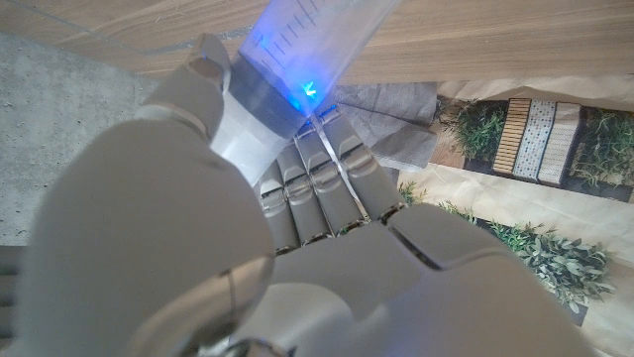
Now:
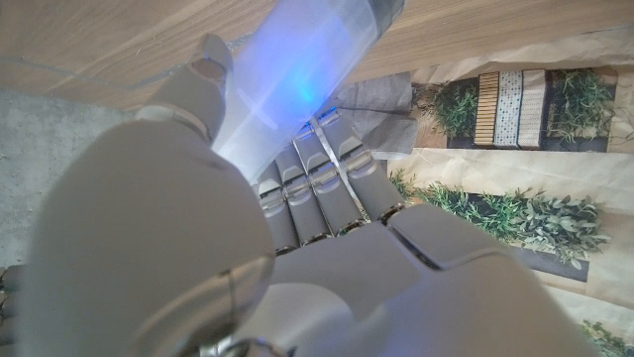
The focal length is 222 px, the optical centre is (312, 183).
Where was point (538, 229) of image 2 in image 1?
[542, 266]
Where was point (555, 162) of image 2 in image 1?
[572, 202]
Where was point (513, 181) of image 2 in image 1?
[525, 215]
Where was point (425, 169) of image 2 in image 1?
[437, 186]
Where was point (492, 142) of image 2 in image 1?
[511, 171]
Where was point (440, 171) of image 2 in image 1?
[452, 191]
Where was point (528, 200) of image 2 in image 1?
[537, 236]
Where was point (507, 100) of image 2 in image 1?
[535, 131]
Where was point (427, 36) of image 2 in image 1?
[465, 51]
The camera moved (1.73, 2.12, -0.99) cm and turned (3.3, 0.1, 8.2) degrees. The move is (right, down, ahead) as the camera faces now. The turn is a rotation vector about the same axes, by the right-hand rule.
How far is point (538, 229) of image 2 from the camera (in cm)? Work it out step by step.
Match in image 1: (542, 266)
Lens distortion: small, but non-square pixels can throw off triangulation
Depth ≈ 37.6 cm
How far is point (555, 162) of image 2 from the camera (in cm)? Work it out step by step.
Match in image 1: (572, 202)
Lens distortion: small
Without the rotation = (572, 202) rotated by (-3.3, -0.1, -8.2) degrees = (573, 177)
Shift in x = 573 - 555 = 18 px
Pixels from centre = 573 - 312 = 261 px
Depth = (focal length · move right - pixels from centre · move ahead) / shift = (222 · 1.73 - 261 · (-0.99)) / 18 = (384.06 - (-258.39)) / 18 = 642.45 / 18 = 35.7 cm
